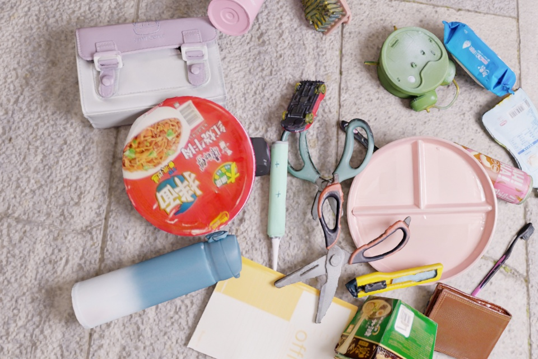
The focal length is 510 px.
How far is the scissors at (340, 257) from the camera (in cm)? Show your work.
Edges: (408, 219), (315, 322)
Physical size across the view ≈ 20.4 cm
Apparent size = sqrt((408 - 315)^2 + (322 - 219)^2) = 139 px
Depth = focal length * physical size / apparent size = 510 * 20.4 / 139 = 74.8 cm
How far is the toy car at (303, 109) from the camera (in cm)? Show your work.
Edges: (314, 80), (291, 132)
Physical size across the view ≈ 8.9 cm
Apparent size = sqrt((314 - 291)^2 + (132 - 80)^2) = 57 px
Depth = focal length * physical size / apparent size = 510 * 8.9 / 57 = 79.6 cm
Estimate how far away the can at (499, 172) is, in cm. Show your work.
Edges: (461, 146), (529, 175)
Physical size across the view ≈ 12.2 cm
Apparent size = sqrt((529 - 461)^2 + (175 - 146)^2) = 74 px
Depth = focal length * physical size / apparent size = 510 * 12.2 / 74 = 84.1 cm
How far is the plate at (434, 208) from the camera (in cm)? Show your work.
Edges: (347, 208), (497, 208)
Physical size across the view ≈ 23.3 cm
Apparent size = 497 - 347 = 150 px
Depth = focal length * physical size / apparent size = 510 * 23.3 / 150 = 79.2 cm
